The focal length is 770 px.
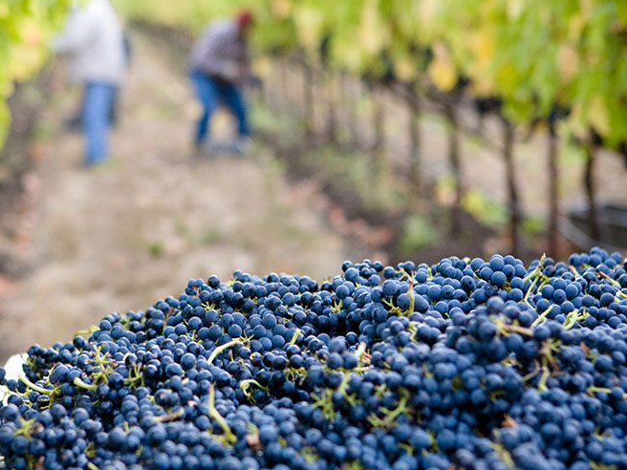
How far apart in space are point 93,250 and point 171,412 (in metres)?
5.37

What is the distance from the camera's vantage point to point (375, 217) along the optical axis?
668cm

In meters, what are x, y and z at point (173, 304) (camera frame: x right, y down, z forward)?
(-0.28, 0.14, 1.53)

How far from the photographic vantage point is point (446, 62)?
588cm

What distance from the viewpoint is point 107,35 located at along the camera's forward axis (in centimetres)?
947

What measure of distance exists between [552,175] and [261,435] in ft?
14.3

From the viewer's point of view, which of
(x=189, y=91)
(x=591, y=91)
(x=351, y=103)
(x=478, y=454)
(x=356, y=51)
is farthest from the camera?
(x=189, y=91)

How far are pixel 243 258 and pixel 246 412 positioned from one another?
15.6ft

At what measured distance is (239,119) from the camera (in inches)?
400

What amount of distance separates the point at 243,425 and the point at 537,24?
12.8ft

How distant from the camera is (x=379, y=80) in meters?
7.66

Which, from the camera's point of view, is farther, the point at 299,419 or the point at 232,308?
the point at 232,308

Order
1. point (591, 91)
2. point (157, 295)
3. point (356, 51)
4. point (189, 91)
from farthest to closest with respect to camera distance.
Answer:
point (189, 91), point (356, 51), point (157, 295), point (591, 91)

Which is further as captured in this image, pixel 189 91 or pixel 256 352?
pixel 189 91

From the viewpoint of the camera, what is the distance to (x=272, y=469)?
1.08 metres

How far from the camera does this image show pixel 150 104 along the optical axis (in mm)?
13676

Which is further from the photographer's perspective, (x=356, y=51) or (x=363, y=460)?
(x=356, y=51)

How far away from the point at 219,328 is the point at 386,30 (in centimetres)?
570

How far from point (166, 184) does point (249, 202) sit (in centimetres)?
116

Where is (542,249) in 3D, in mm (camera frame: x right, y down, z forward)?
(1769, 117, 6124)

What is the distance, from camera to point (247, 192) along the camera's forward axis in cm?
803

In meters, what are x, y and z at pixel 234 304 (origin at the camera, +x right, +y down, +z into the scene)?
(-0.15, 0.13, 1.48)

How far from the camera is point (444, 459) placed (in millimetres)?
1049
